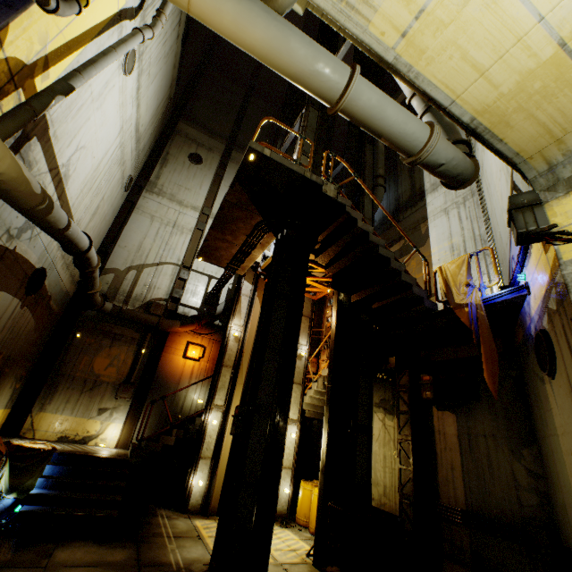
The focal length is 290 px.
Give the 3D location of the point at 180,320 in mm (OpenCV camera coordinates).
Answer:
(-4632, 1505, 12508)

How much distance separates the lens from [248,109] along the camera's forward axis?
20234 mm

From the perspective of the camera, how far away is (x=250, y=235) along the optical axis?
940 centimetres

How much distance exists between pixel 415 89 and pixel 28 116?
19.5 feet

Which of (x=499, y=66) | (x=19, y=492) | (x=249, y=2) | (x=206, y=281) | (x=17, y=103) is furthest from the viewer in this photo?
(x=206, y=281)

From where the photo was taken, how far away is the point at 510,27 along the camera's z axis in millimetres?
3336

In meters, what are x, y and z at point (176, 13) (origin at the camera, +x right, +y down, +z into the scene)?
(-4.26, -10.59, 11.13)

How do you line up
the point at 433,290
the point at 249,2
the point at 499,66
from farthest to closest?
the point at 433,290 > the point at 499,66 > the point at 249,2

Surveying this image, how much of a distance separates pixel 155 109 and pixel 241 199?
29.3ft

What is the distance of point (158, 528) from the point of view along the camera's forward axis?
7.24m

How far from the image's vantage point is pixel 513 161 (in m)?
4.77

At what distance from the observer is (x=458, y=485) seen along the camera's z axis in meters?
7.50

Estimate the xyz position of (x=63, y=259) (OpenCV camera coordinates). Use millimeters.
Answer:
(-7090, -838, 9094)

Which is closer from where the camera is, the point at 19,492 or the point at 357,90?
the point at 357,90

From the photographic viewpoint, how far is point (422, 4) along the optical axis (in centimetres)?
328

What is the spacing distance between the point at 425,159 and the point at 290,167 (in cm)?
337

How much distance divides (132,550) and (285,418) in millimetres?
4027

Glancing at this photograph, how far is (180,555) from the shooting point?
6.04m

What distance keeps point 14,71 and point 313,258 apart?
8.47m

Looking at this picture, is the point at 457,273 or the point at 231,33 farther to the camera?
the point at 457,273

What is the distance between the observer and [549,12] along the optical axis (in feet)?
10.5

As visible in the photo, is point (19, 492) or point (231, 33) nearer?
point (231, 33)

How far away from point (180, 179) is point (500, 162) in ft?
47.0
